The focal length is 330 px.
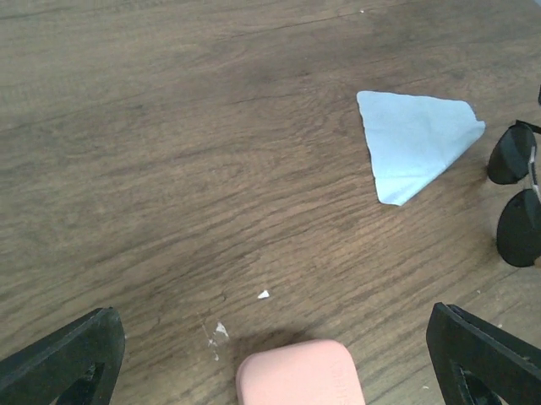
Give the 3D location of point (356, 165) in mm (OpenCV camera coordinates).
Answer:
(75, -36, 302)

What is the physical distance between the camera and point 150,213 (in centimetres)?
24.9

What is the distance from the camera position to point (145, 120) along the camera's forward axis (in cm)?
28.7

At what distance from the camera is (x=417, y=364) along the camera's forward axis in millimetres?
230

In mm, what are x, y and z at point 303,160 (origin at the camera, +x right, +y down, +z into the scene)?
(26, -40, 295)

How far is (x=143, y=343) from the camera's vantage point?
20.9 cm

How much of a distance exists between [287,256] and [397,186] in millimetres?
124

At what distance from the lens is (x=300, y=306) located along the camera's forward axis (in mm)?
236

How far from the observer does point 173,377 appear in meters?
0.203

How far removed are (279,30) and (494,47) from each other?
28.6cm

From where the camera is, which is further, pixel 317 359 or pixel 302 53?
pixel 302 53

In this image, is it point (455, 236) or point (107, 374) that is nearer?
point (107, 374)

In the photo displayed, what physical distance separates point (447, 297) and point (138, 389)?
229 mm

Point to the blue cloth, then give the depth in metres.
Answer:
[418, 145], 0.323 metres

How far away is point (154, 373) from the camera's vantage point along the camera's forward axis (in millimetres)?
202

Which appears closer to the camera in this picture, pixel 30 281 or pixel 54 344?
pixel 54 344

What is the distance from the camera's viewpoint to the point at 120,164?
264mm

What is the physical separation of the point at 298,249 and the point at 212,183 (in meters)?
0.087
